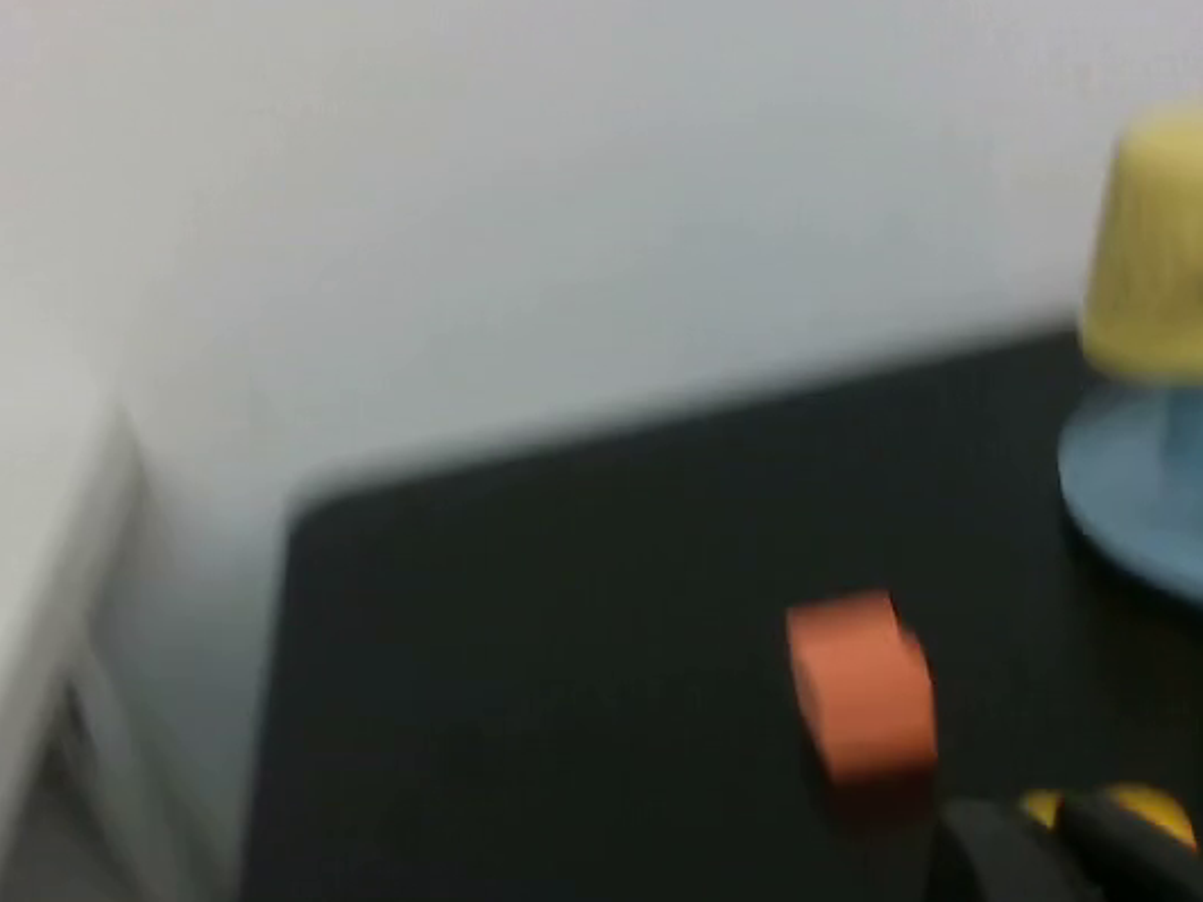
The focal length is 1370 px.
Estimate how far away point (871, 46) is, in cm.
63.6
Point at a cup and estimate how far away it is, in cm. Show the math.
Position in the image: (1165, 243)
Opposite edges: (1154, 114), (1154, 381)
Size in the image = 381 - 114 = 267 px
Physical size ≈ 9.5 cm
Depth = focal length * physical size / size in the image = 1370 * 9.5 / 267 = 48.7 cm
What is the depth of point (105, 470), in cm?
67.9
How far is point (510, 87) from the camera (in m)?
0.64
